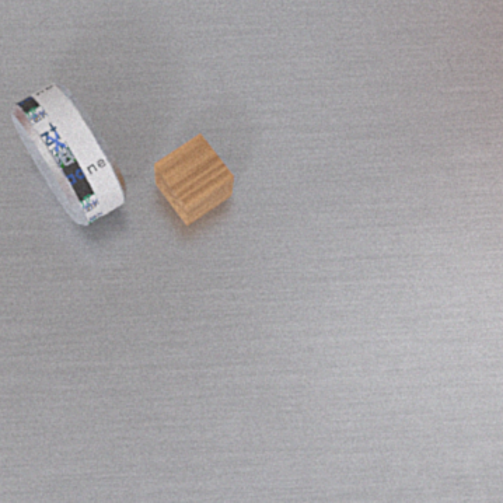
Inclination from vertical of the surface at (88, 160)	56 degrees
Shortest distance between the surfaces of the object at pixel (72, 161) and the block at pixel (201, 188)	0.9 inches
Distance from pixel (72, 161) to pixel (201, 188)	3.4 inches
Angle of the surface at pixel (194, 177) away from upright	90 degrees
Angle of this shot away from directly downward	17 degrees
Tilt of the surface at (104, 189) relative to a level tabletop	64 degrees
